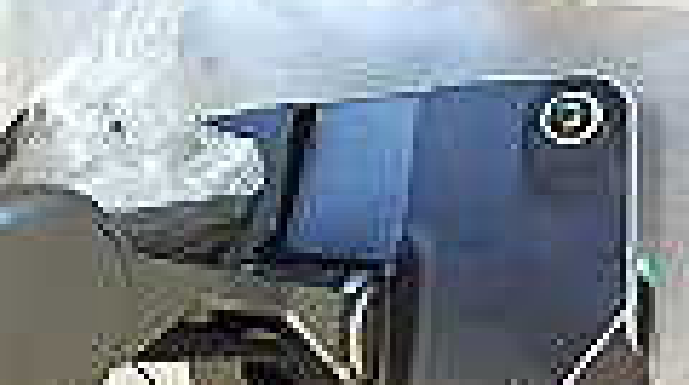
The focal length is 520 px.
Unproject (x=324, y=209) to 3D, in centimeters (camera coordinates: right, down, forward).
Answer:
(-2.8, 2.3, 69.4)

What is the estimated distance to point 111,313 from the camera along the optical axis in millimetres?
284

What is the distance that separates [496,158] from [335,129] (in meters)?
0.24

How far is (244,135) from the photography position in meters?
0.79

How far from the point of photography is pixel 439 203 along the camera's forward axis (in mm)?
584

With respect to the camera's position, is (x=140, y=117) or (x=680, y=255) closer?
(x=140, y=117)

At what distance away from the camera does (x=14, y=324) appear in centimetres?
23.8

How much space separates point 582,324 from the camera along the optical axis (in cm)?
50.1

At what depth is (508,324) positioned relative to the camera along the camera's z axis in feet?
1.72

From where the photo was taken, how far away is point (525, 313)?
52.0cm

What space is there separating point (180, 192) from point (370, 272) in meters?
0.23

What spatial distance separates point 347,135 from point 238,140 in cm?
18.1

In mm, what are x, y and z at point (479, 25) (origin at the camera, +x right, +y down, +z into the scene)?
(218, -273, 868)

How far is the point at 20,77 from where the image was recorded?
166.5cm

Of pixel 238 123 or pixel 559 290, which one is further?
pixel 238 123

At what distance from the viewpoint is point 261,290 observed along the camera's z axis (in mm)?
429

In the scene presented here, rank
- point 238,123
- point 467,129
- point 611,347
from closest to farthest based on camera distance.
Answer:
1. point 611,347
2. point 467,129
3. point 238,123

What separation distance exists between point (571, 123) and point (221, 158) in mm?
362

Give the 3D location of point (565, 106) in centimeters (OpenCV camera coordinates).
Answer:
(21.9, -8.6, 54.0)

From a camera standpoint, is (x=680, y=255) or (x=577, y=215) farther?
(x=680, y=255)

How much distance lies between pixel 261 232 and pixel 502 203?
330mm

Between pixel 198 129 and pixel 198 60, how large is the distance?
723mm

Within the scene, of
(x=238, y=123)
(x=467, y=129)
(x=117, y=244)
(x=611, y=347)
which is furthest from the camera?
(x=238, y=123)
